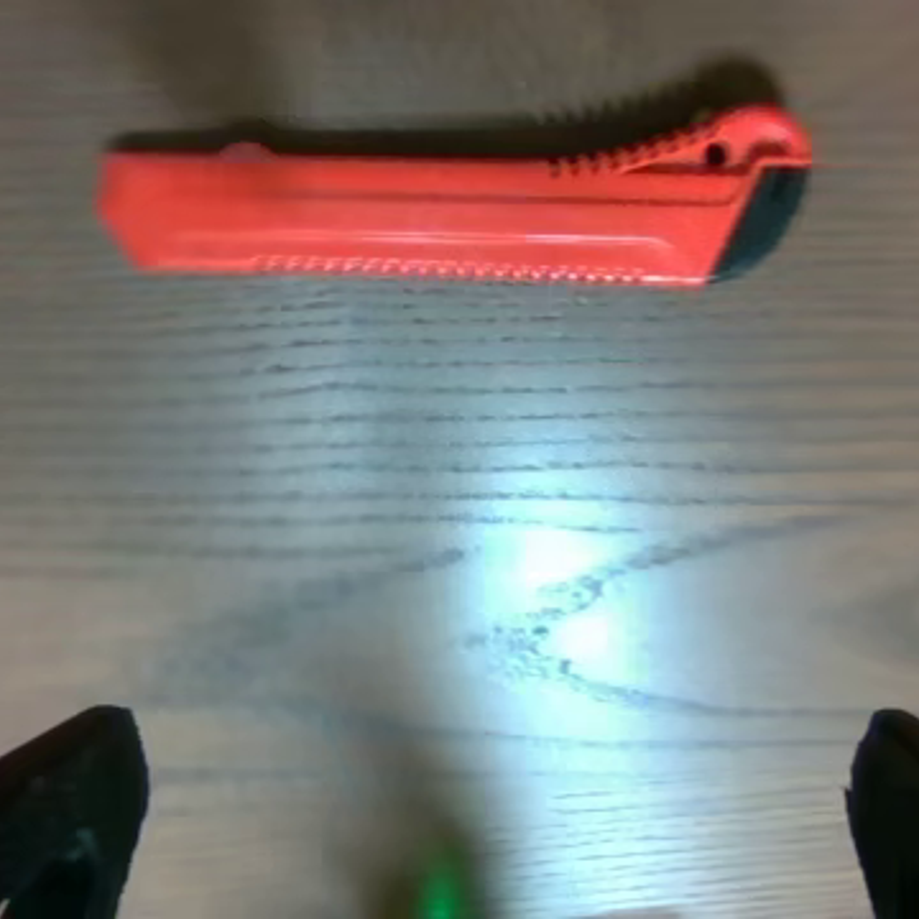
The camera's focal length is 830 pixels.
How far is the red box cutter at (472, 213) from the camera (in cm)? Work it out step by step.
Physical size ≈ 14.4 cm
Edges: (118, 238), (800, 190)
Size in pixels = √((800 − 118)² + (238 − 190)²) = 684 px
Distance from the camera = focal length × physical size ÷ size in pixels = 830 × 14.4 ÷ 684 = 17.5 cm
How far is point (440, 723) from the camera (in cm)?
25.1
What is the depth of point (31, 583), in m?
0.217
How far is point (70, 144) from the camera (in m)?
0.171
